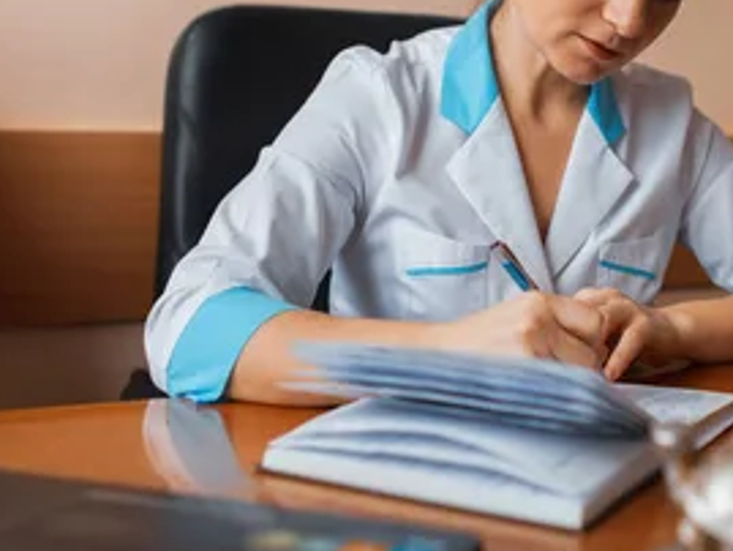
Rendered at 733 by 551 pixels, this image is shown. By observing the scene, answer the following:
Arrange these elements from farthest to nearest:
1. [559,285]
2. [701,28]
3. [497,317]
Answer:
[701,28]
[559,285]
[497,317]

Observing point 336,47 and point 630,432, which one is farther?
point 336,47

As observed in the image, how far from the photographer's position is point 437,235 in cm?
109

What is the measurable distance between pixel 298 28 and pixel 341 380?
0.63m

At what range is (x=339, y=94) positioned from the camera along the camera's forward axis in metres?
1.10

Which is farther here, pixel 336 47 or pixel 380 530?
pixel 336 47

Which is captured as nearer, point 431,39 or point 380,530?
point 380,530

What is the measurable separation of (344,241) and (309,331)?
0.31 meters

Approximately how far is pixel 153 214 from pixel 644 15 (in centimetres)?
76

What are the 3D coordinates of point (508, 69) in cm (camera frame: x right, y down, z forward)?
(14, -20, 117)

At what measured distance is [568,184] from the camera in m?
1.13

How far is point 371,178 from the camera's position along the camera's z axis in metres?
1.10

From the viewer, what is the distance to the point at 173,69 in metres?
1.21

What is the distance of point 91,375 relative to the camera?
158cm

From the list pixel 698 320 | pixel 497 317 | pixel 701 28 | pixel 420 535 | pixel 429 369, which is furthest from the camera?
pixel 701 28

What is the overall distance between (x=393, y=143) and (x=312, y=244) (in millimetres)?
146

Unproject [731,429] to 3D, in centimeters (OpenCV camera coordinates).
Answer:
(23, 10, 73)

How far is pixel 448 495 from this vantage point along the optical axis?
576mm

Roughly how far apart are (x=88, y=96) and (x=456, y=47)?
22.5 inches

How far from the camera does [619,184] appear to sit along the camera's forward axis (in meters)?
1.15

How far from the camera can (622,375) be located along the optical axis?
0.88 metres

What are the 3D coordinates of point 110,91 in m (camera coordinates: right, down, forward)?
(-0.32, -0.23, 1.54)

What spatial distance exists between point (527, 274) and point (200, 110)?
0.36m
